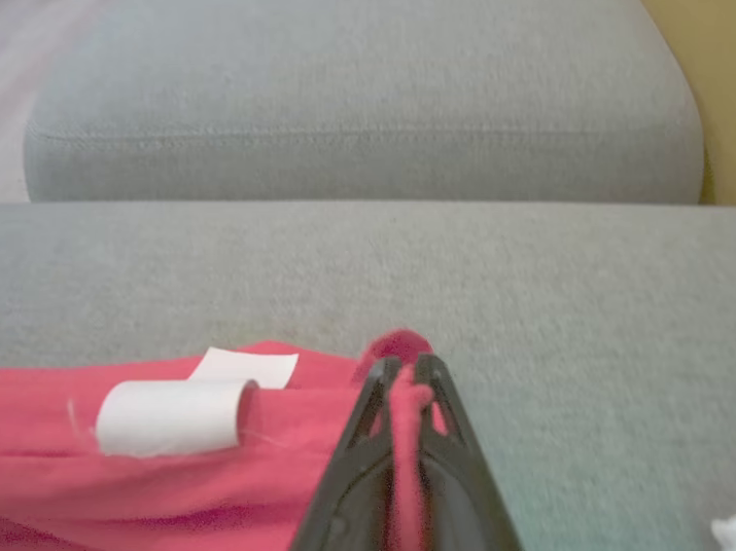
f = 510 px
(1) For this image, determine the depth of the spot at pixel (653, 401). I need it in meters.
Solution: Approximately 0.161 meters.
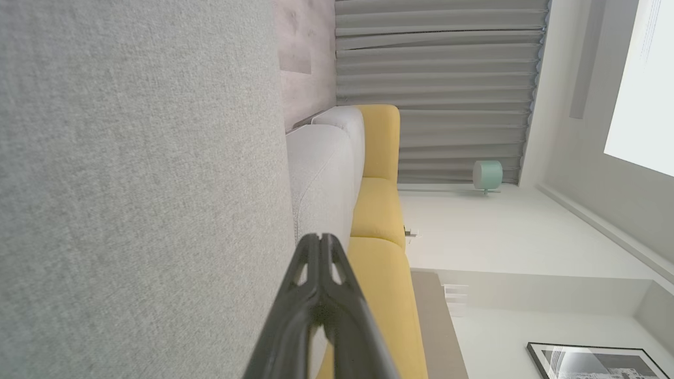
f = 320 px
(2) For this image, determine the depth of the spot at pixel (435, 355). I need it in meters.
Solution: Approximately 1.341 meters.
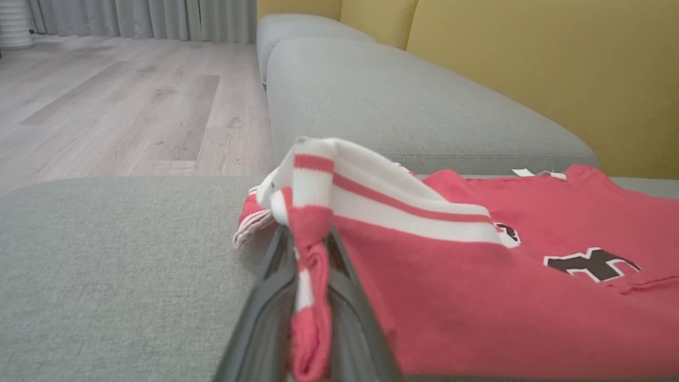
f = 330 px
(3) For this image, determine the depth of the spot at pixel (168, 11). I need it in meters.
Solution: Approximately 2.854 meters.
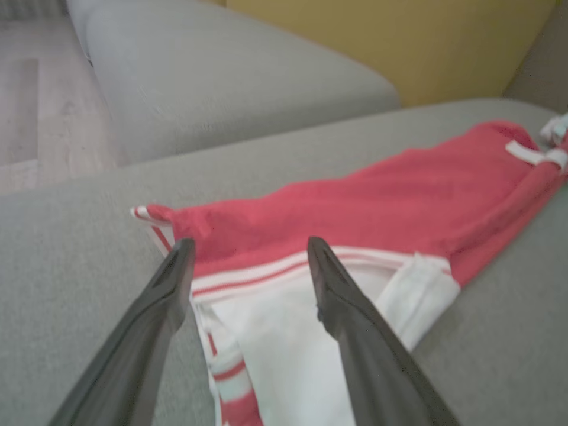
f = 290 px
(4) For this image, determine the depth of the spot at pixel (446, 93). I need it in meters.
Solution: Approximately 0.675 meters.
